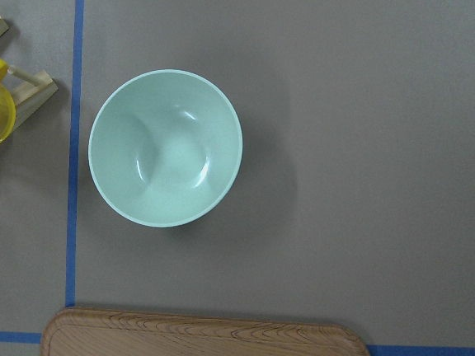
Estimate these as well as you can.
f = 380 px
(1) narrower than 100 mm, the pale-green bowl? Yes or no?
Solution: no
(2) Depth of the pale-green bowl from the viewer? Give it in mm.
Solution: approximately 376 mm
